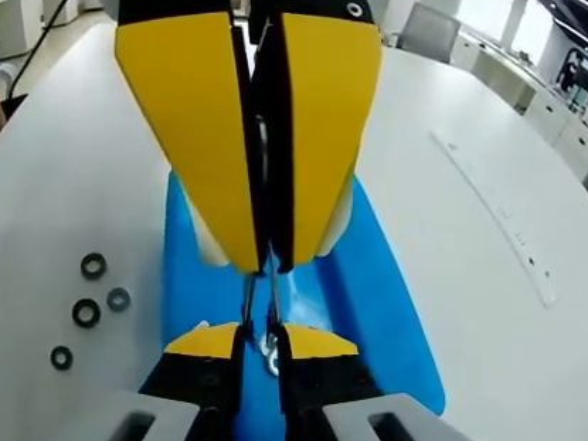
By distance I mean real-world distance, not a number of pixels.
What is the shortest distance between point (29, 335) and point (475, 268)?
0.353m

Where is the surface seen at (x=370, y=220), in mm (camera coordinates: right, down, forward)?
(46, 1, 178)

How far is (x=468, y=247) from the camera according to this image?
0.260 meters

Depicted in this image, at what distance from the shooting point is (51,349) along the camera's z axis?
121 mm

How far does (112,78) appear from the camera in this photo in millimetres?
318

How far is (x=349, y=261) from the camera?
18.7cm

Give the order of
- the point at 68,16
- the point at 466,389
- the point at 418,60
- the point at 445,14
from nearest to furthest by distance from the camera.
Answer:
the point at 466,389
the point at 418,60
the point at 445,14
the point at 68,16

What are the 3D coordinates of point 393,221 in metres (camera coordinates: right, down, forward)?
(0.089, 0.002, 0.258)

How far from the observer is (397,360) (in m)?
0.133

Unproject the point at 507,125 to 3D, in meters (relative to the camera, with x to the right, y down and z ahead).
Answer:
(0.541, -0.215, 0.580)

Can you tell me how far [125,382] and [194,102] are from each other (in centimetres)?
15.6

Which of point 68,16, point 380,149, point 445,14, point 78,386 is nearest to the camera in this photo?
point 78,386

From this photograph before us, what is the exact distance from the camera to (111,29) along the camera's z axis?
0.457m

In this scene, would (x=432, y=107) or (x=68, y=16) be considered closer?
(x=432, y=107)

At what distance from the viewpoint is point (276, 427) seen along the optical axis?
0.437 ft

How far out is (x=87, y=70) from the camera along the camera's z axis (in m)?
0.323

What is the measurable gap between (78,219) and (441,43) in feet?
8.620

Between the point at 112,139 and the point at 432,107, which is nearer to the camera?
the point at 112,139

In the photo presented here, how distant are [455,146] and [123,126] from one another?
0.440 m

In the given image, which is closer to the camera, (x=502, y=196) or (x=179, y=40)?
(x=179, y=40)

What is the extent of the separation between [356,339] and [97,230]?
18.8cm

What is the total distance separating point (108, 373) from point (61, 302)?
0.183 ft

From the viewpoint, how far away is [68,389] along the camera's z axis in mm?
111
